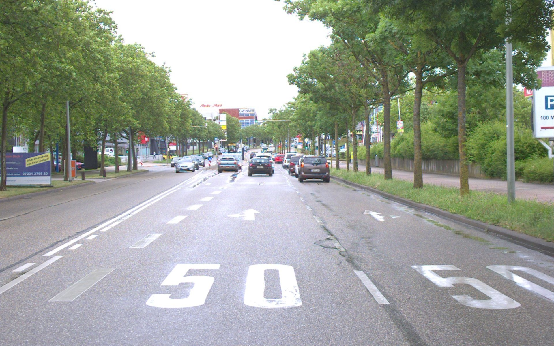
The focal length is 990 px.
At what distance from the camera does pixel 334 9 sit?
37.7 m

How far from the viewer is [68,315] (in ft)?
30.5

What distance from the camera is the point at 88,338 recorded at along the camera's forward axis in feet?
27.1

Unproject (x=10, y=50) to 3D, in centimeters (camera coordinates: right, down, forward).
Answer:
(-847, -380, 3162)

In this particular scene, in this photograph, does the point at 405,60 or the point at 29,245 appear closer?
the point at 29,245

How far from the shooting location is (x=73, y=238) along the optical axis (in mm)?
17726

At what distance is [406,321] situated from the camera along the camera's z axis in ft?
29.7

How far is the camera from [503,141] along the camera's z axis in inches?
1908

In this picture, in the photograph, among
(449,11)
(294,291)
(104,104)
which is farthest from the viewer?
(104,104)

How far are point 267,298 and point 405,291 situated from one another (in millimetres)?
1672

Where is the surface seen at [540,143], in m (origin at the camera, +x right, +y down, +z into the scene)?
(12.19, -1.18, 45.51)

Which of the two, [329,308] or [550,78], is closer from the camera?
[329,308]

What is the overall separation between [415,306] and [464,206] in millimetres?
15023

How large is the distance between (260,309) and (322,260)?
4.64 metres

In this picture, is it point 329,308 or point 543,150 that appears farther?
point 543,150

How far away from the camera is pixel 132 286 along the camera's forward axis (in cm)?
1144

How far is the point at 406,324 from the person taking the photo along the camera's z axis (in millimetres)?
8953

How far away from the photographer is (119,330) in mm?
8533

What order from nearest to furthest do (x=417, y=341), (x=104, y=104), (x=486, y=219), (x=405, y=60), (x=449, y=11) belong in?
(x=417, y=341)
(x=449, y=11)
(x=486, y=219)
(x=405, y=60)
(x=104, y=104)

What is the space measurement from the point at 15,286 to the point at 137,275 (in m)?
1.66

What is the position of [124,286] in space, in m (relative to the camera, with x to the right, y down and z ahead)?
(-1.73, 1.34, 11.38)

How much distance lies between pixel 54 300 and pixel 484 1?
10.3m

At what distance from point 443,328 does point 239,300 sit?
2.45 meters
